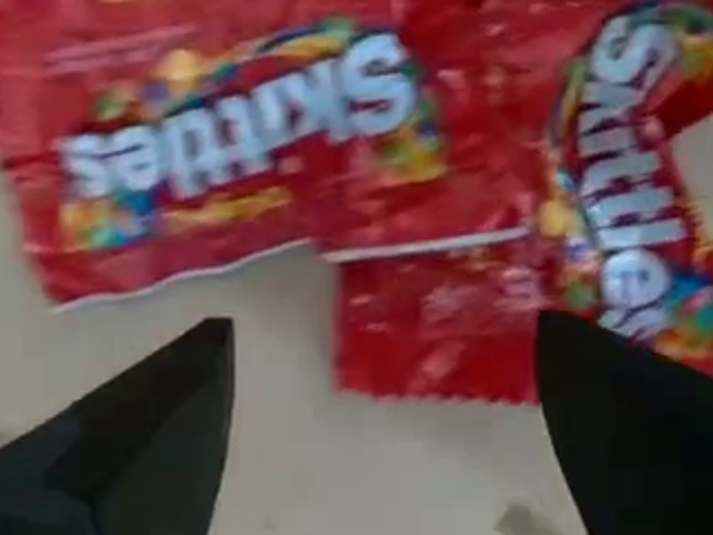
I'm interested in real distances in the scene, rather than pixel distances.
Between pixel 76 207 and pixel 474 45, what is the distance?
7.1cm

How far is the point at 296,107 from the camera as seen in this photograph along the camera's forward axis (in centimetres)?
11.5

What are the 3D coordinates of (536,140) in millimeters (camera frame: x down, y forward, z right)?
(-21, 120, 30)

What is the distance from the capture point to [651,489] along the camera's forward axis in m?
0.076

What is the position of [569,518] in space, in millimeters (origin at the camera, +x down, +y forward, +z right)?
(49, 146, 42)

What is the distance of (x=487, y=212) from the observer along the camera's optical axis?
0.121 metres

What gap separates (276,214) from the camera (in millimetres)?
120

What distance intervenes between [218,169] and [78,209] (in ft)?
0.081

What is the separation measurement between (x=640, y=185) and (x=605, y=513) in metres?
0.061

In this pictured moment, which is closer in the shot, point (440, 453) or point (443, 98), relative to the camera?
point (443, 98)

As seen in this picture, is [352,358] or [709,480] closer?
[709,480]

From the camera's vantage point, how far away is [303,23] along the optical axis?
0.113 metres

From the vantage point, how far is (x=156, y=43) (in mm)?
112

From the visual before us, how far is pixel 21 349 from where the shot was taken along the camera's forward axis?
0.127 m

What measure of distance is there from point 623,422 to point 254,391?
7.1 cm

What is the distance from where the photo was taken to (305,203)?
119 mm

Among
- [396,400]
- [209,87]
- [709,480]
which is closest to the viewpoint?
[709,480]

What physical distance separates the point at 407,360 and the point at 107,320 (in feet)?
0.175

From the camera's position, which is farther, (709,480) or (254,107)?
(254,107)

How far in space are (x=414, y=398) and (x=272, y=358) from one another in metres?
0.028

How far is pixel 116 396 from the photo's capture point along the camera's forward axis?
0.250 ft

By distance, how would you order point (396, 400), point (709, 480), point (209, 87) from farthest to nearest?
point (396, 400), point (209, 87), point (709, 480)

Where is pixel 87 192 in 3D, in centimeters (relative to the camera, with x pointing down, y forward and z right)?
(-1.3, 11.7, -4.5)
